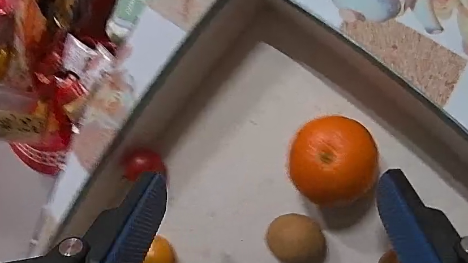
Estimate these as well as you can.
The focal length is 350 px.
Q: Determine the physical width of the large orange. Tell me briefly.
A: I'd estimate 3.6cm.
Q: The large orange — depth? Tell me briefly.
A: I'd estimate 12.9cm.
